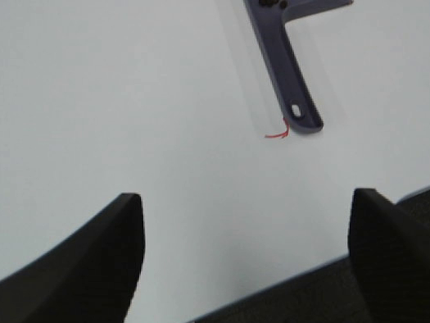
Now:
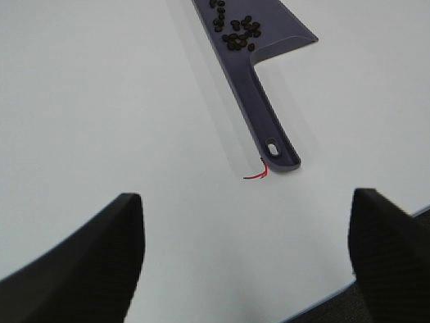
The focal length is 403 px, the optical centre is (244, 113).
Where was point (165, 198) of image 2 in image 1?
[186, 147]
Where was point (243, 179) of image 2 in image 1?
[265, 137]
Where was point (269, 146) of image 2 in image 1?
[293, 107]
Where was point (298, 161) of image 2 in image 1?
[320, 124]
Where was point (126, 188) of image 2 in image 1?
[148, 134]
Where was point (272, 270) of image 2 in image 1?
[285, 226]
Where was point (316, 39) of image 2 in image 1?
[350, 1]
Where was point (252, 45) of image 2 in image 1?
[285, 2]
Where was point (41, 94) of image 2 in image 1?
[68, 33]
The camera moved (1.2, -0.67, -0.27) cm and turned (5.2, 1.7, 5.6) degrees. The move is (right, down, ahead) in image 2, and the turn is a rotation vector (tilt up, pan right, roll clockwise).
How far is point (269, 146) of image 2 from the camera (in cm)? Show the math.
Match in image 1: (293, 107)
Lens distortion: small
Corrected for the turn = (293, 107) rotated by (-5.2, -1.7, -5.6) degrees = (282, 139)
Disparity in x = 282 − 269 = 13 px
Pixels from centre = 282 − 244 = 38 px
Depth = (focal length × move right − pixels from centre × move ahead) ÷ disparity = (403 × 1.2 − 38 × (-0.27)) ÷ 13 = (483.6 − (-10.26)) ÷ 13 = 493.86 ÷ 13 = 38.0 cm
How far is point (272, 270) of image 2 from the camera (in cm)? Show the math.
Match in image 1: (285, 226)
Lens distortion: small
Corrected for the turn = (285, 226) rotated by (-5.2, -1.7, -5.6) degrees = (287, 262)
Disparity in x = 287 − 272 = 15 px
Pixels from centre = 287 − 244 = 43 px
Depth = (focal length × move right − pixels from centre × move ahead) ÷ disparity = (403 × 1.2 − 43 × (-0.27)) ÷ 15 = (483.6 − (-11.61)) ÷ 15 = 495.21 ÷ 15 = 33.0 cm
